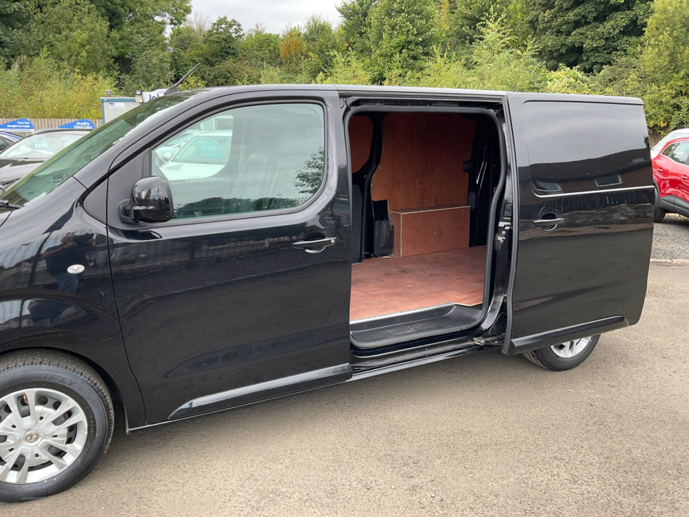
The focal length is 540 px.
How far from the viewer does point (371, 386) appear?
3.89 meters

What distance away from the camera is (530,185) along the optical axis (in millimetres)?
3432

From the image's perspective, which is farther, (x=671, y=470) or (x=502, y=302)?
(x=502, y=302)

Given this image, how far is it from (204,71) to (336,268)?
5004 cm

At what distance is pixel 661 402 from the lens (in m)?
3.73

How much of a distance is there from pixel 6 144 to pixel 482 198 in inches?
369

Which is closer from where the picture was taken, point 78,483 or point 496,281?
point 78,483

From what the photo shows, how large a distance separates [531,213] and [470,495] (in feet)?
5.67

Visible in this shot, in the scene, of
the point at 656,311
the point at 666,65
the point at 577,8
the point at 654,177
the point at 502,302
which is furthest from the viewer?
the point at 577,8

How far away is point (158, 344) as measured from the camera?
2.62 metres

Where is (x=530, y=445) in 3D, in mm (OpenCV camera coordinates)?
(1091, 1096, 3180)

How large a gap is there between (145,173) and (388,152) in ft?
11.9

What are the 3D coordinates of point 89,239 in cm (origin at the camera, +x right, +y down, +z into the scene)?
(-114, -9, 242)

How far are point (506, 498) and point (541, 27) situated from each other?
37480 mm

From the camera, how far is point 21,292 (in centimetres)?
231

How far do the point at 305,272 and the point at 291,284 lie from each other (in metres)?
0.10

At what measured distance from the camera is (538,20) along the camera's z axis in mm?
35312

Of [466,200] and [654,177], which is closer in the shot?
[466,200]

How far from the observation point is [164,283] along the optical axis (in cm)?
257

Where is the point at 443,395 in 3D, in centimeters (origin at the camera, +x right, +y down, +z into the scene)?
(69, 95, 376)

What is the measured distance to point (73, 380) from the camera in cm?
248

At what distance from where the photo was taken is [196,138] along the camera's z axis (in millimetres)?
2816

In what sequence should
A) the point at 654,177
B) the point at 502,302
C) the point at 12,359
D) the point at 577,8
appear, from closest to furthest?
the point at 12,359
the point at 502,302
the point at 654,177
the point at 577,8
